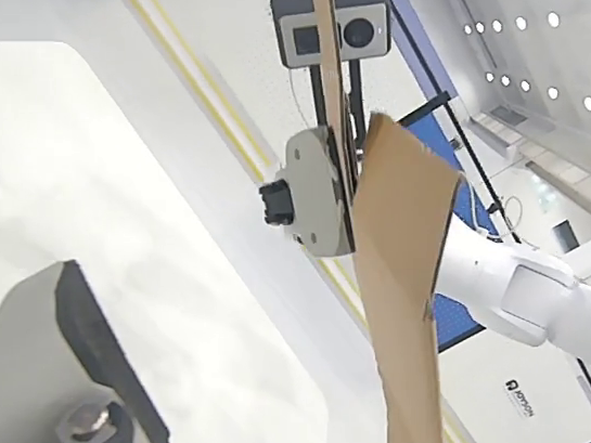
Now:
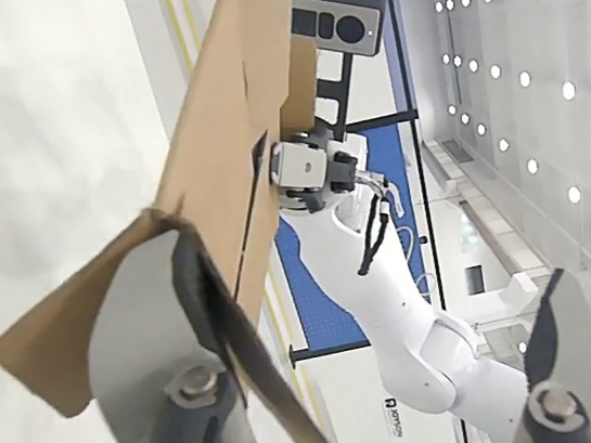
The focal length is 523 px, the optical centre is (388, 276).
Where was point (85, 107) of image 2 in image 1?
[102, 211]
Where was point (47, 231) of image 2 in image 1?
hidden
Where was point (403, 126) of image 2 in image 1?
[439, 111]
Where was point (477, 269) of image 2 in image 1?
[565, 225]
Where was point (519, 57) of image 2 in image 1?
[541, 0]
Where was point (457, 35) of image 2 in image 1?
[471, 2]
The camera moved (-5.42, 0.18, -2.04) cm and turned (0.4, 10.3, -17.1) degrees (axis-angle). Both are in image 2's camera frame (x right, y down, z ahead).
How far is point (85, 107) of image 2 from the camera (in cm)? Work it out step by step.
Match in image 1: (102, 211)
Lens distortion: too large to triangulate
Depth by eye: about 46.5 cm
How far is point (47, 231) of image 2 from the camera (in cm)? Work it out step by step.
Match in image 1: hidden, so can't triangulate
Depth by eye: about 37.8 cm
